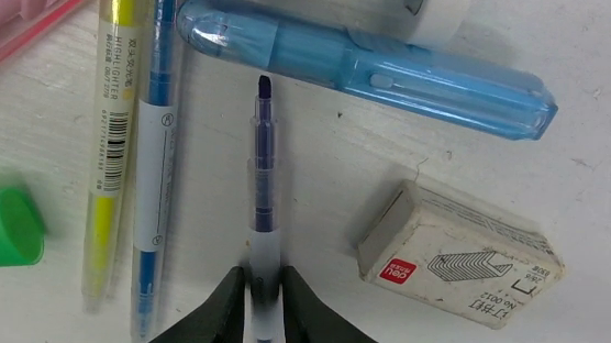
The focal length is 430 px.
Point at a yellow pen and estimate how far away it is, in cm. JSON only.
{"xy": [111, 108], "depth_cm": 11.3}
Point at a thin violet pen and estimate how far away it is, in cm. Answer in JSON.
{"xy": [262, 163], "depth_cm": 12.2}
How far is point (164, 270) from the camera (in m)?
0.15
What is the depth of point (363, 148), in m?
0.12
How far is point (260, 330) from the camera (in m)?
0.16
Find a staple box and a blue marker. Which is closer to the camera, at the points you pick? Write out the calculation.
Staple box: at (457, 256), depth ~ 12.5 cm
Blue marker: at (369, 53), depth ~ 9.0 cm
Depths: 9.0 < 12.5
Closer to the camera: blue marker
